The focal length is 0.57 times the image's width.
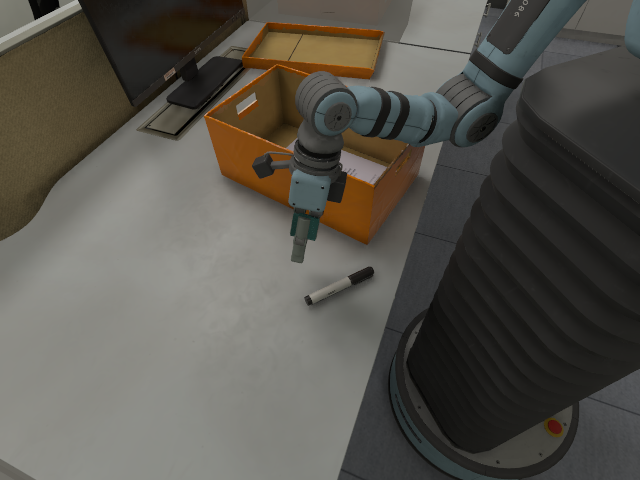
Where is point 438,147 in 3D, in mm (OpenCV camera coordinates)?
(289, -225, 913)

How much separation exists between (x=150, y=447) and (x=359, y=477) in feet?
2.70

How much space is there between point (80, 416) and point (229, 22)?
43.48 inches

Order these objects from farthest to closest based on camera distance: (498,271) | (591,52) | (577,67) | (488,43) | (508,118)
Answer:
(591,52) > (508,118) > (498,271) > (488,43) > (577,67)

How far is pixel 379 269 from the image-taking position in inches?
27.51

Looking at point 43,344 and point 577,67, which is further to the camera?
point 43,344

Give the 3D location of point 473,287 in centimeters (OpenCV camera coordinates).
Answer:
(26.2, 8.1, 63.9)

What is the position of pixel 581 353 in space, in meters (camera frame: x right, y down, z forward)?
(0.339, 0.147, 0.486)

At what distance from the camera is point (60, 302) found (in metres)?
0.67

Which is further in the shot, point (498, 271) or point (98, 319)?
point (98, 319)

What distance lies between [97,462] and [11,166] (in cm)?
63.5

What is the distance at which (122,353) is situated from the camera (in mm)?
610

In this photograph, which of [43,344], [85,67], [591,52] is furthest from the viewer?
[591,52]

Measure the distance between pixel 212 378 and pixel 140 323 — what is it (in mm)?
169

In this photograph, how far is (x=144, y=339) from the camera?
0.62m

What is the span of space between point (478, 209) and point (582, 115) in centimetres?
20.5

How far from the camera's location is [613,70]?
1.508 feet

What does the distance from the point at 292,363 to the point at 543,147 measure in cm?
45.3

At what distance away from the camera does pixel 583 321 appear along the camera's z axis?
45.5 centimetres

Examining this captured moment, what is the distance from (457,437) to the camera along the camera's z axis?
3.072ft

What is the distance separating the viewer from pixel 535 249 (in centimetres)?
48.2

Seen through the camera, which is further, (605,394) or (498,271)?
(605,394)

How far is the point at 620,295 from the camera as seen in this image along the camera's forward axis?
0.39m
